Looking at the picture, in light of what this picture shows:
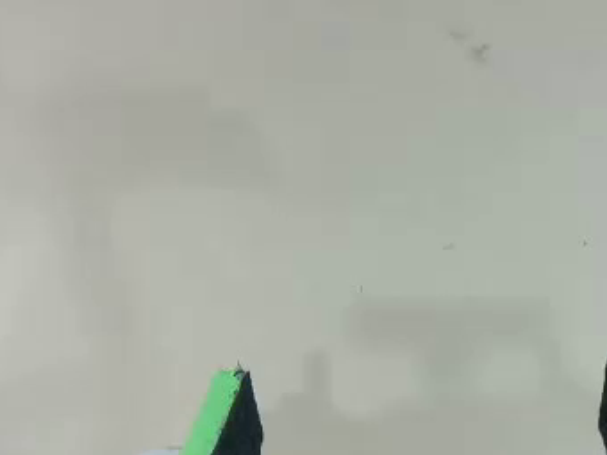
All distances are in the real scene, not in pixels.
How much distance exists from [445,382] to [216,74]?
0.16 metres

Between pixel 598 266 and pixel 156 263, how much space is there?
18.8 centimetres

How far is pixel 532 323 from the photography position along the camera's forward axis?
26.1cm

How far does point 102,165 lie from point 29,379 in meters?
0.10

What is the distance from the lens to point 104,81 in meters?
0.27

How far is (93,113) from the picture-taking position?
27.2cm

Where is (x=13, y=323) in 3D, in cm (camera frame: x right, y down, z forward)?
(-12.7, 4.3, 26.5)

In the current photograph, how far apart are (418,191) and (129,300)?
0.421ft

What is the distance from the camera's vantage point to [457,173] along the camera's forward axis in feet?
0.88

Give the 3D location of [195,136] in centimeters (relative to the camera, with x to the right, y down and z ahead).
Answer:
(-4.6, -3.7, 27.0)

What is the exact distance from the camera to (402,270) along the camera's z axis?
0.26 metres

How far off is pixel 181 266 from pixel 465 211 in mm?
119

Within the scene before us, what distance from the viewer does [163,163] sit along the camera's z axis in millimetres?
270

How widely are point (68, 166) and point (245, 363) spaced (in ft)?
0.36

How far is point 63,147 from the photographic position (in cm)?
27.1

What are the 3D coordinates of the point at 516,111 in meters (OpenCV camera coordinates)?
(0.092, -0.050, 0.268)

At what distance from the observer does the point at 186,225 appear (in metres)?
0.27

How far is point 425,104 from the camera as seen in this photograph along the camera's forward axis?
270mm
